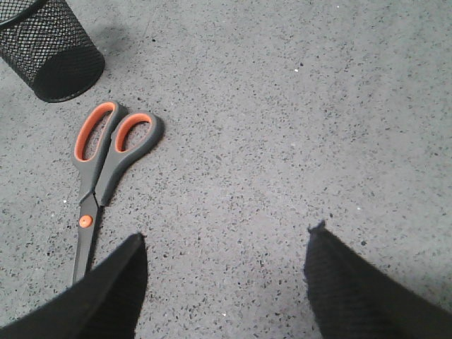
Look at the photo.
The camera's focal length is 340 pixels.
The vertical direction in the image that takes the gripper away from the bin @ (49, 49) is down.
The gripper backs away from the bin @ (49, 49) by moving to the right.
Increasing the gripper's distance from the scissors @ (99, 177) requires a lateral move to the right.
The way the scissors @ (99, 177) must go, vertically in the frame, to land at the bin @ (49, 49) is up.
